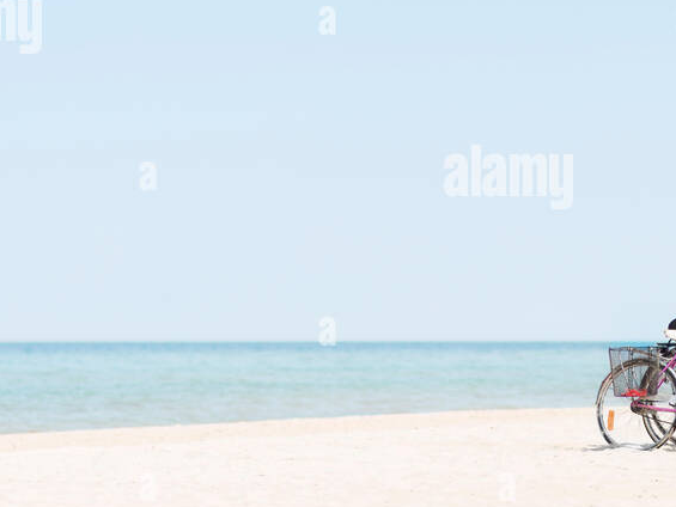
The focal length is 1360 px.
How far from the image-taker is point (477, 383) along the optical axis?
126ft

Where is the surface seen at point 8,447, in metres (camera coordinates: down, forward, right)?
(2.28, 16.59, -3.82)

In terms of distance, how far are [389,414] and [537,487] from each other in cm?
1400

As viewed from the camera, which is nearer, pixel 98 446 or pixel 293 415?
pixel 98 446

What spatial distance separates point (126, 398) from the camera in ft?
99.5

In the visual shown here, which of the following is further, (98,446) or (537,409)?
(537,409)

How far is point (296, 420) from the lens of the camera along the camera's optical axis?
864 inches

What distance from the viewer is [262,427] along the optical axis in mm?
20001

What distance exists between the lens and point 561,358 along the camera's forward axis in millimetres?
71669

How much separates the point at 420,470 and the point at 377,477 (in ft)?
2.22

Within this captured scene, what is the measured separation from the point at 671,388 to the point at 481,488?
3.29m

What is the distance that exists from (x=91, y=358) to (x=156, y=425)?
49851mm

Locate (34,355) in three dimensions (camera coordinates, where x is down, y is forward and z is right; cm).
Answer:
(558, 7719, -1644)

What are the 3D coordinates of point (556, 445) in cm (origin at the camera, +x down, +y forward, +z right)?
(195, 1364, 221)

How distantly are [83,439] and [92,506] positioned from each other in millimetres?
9238

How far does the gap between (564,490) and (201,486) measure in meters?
2.63

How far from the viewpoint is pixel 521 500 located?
8.87 meters

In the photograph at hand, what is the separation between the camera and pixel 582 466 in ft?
36.3

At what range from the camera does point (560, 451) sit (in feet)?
42.1

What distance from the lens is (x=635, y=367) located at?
12.6 meters
